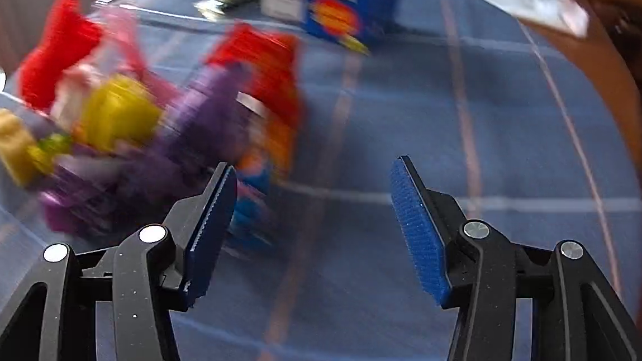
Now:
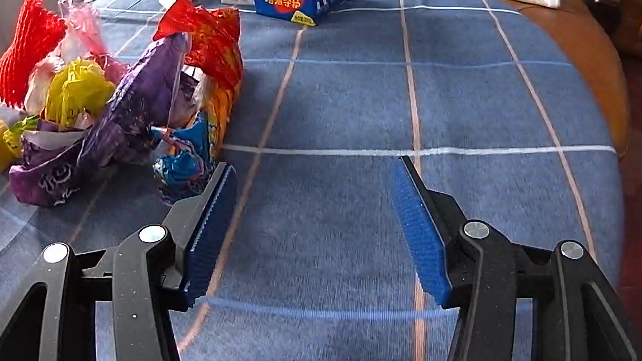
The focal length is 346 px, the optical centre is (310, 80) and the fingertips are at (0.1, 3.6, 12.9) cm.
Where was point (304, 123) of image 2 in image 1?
[362, 164]
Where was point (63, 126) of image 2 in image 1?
[102, 150]
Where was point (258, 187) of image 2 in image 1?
[320, 232]
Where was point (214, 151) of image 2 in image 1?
[278, 196]
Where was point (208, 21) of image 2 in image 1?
[268, 50]
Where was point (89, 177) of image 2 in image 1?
[136, 213]
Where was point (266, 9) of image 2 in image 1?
[315, 28]
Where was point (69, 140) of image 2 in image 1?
[110, 169]
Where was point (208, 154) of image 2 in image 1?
[271, 198]
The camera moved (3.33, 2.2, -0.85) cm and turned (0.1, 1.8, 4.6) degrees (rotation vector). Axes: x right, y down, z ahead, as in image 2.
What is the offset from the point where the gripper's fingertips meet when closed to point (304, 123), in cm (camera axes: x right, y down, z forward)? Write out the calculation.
Match in image 1: (362, 164)
Lens distortion: small
Corrected for the turn = (362, 164) rotated by (-0.1, -1.8, -4.6) degrees = (358, 160)
Parallax in x = 358 - 304 = 54 px
Pixels from centre = 358 - 310 = 48 px
Depth = (focal length · move right - pixels from centre · move ahead) / parallax = (346 · 3.33 - 48 · (-0.85)) / 54 = (1152.18 - (-40.8)) / 54 = 1192.98 / 54 = 22.1 cm
Right of the camera = (x - centre x) · depth / focal length = (304 - 310) · 22.1 / 346 = -0.4 cm
Down from the camera = (y - centre y) · depth / focal length = (123 - 80) · 22.1 / 346 = 2.7 cm
From the fingertips = (right, down, depth) - fingertips = (-0.4, 2.7, 22.1) - (0.1, 3.6, 12.9) = (-0.5, -0.9, 9.2) cm
If I closed now, would that point be between the fingertips? no
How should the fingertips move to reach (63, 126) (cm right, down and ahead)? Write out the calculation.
Match in image 1: (102, 150)
Lens distortion: too large to triangulate
Depth ≈ 17.3 cm
Right of the camera ≈ -15.3 cm
Down from the camera ≈ 2.8 cm
From the fingertips = (right, down, depth) - fingertips = (-15.3, 2.8, 17.3) - (0.1, 3.6, 12.9) = (-15.4, -0.8, 4.4) cm
If I closed now, would that point be between the fingertips? no
